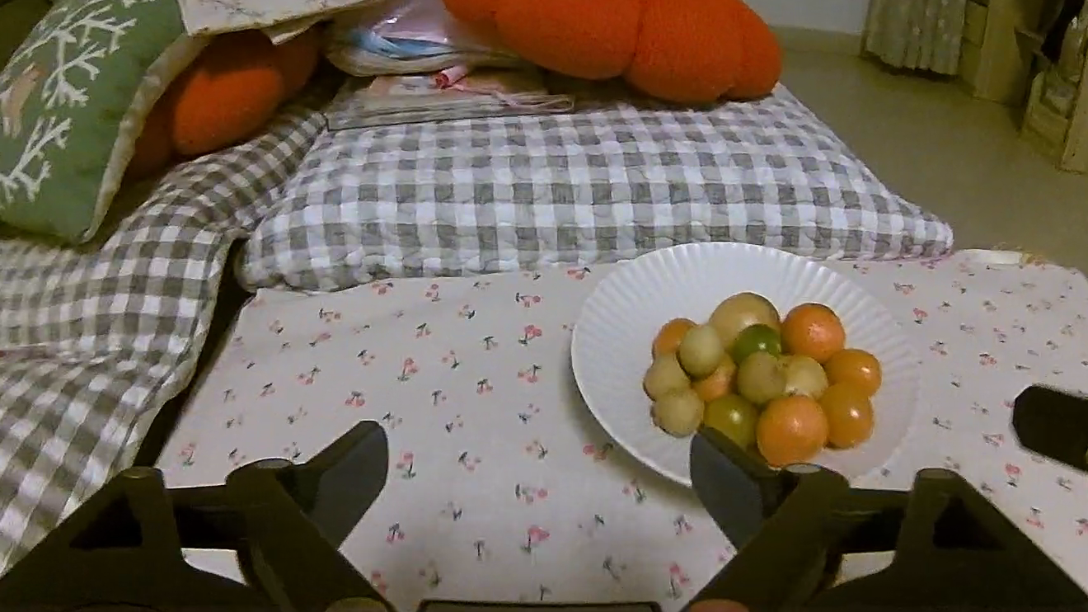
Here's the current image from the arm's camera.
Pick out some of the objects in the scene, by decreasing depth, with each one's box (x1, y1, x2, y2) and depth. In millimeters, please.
- gray checkered cushion: [240, 88, 953, 290], 477 mm
- white plate: [572, 242, 921, 485], 378 mm
- orange fruit: [652, 318, 696, 358], 357 mm
- orange fruit: [781, 304, 846, 363], 339 mm
- orange fruit: [692, 355, 737, 403], 327 mm
- green fruit: [729, 324, 782, 366], 327 mm
- orange fruit: [823, 348, 882, 397], 311 mm
- green fruit: [702, 394, 758, 449], 307 mm
- green fruit: [736, 351, 786, 408], 301 mm
- orange fruit: [818, 382, 875, 449], 289 mm
- orange fruit: [756, 394, 828, 468], 280 mm

